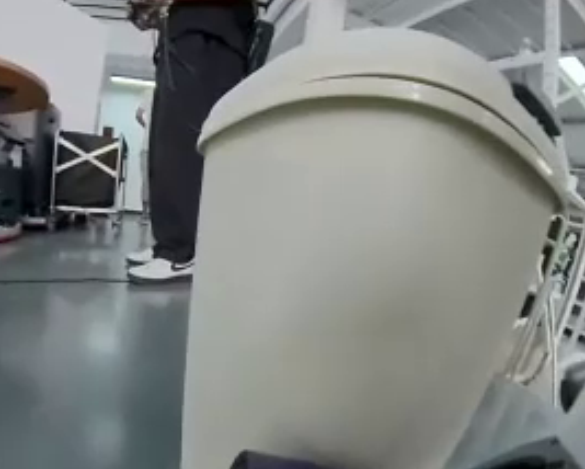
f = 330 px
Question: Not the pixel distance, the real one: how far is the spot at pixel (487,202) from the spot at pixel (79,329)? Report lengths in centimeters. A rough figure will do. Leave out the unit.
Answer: 83

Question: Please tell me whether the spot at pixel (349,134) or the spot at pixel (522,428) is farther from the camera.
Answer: spot at pixel (522,428)

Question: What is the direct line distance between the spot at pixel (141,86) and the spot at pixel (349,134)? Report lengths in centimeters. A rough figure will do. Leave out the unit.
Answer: 616

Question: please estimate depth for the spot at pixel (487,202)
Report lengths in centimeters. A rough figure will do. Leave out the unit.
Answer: 15

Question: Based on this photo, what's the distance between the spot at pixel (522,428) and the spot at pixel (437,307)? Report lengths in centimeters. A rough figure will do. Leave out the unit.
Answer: 79

